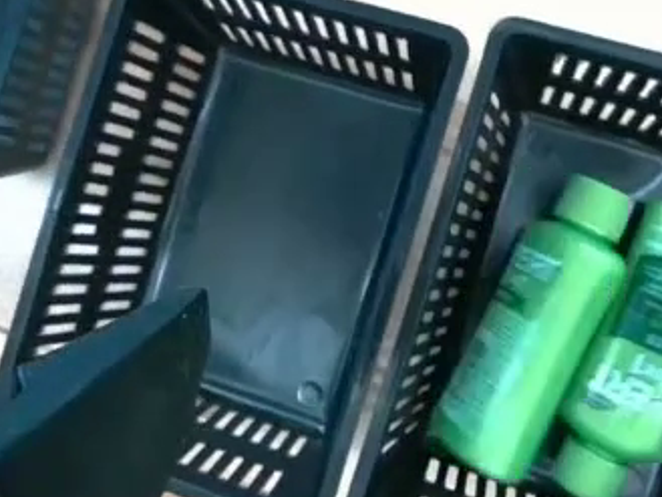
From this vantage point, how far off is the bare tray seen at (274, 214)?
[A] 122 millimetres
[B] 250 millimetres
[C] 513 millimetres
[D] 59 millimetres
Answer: [B]
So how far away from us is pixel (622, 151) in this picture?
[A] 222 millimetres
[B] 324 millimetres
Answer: [A]
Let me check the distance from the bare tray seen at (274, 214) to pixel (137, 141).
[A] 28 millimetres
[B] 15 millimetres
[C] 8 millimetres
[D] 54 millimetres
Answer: [D]
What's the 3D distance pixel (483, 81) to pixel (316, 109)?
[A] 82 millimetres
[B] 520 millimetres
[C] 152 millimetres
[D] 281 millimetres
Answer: [A]
